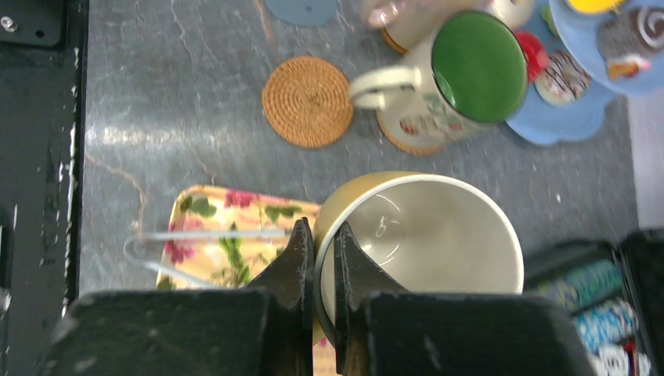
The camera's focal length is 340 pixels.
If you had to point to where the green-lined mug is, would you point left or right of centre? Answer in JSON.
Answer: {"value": "right"}
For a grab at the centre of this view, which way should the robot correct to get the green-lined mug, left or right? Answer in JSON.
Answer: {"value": "right"}
